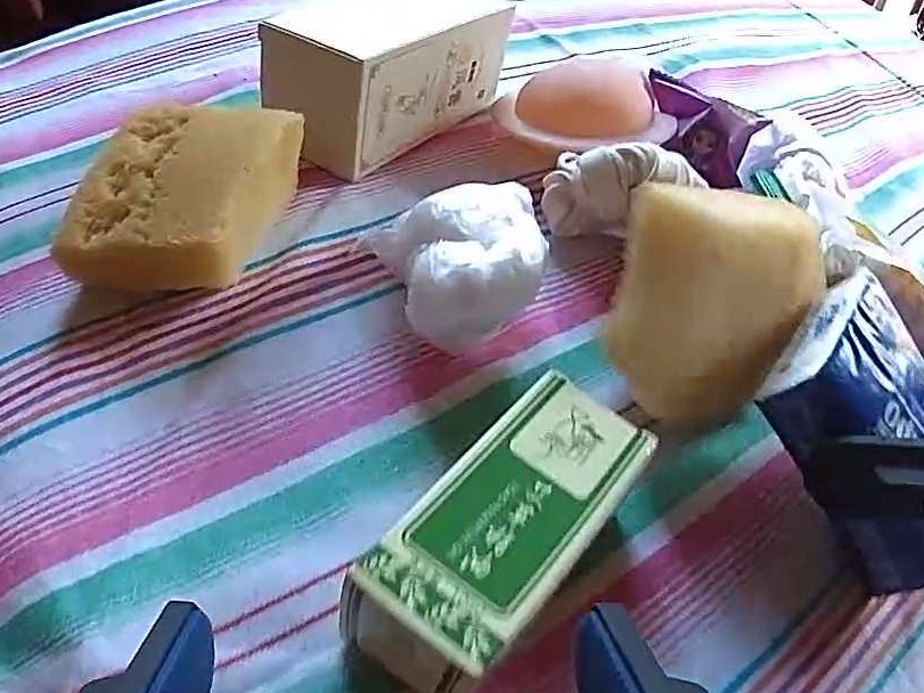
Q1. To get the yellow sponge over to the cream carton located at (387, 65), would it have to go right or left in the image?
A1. left

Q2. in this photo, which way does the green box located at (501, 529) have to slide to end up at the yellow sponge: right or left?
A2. right

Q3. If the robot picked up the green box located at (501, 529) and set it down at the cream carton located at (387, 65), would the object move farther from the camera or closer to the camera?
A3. farther

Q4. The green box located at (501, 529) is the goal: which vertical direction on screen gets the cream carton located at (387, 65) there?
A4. down

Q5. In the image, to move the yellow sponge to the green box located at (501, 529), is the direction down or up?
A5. down

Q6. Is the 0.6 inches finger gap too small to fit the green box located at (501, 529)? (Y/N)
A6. Y

